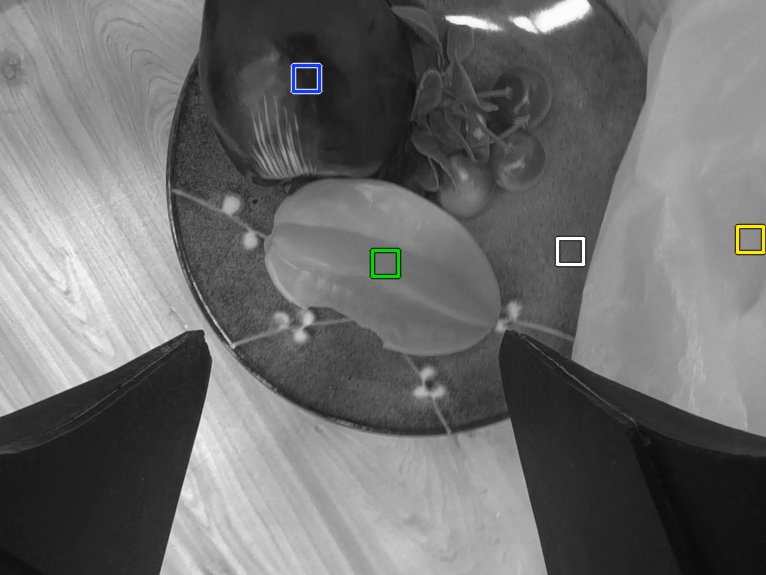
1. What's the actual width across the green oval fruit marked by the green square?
Around 5.3 cm
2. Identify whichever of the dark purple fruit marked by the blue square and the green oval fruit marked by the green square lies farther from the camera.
The green oval fruit
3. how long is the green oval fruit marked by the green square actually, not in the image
Around 9.8 cm
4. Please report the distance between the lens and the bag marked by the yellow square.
Around 18.4 cm
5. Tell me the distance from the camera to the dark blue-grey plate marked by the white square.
Around 23.6 cm
